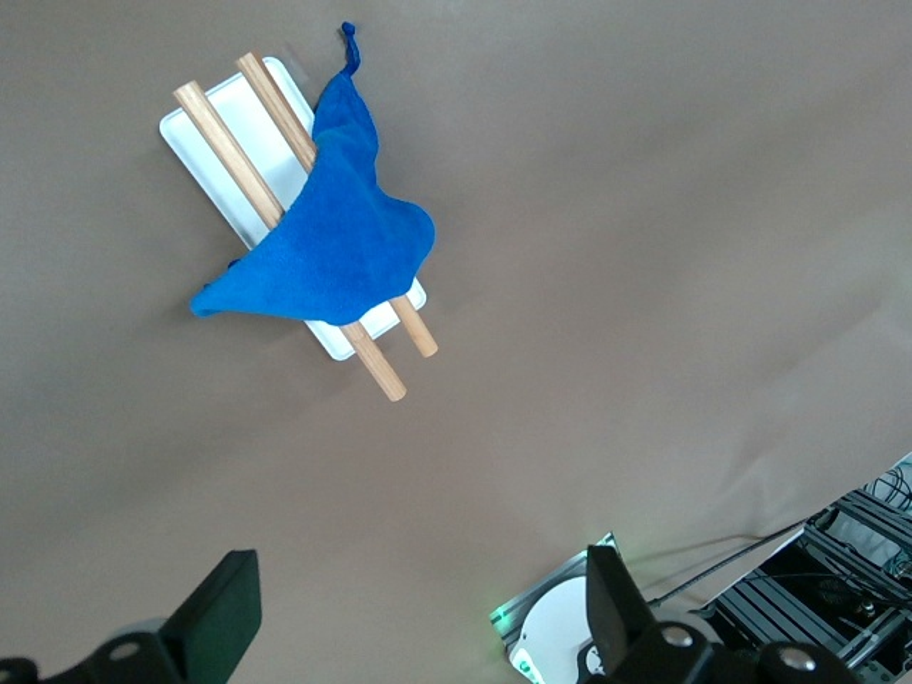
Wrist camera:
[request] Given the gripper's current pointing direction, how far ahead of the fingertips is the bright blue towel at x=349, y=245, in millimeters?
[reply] Around 209 mm forward.
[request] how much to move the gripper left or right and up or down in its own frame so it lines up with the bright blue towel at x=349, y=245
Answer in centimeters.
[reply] Move the gripper 6.3 cm left and 11.2 cm up.
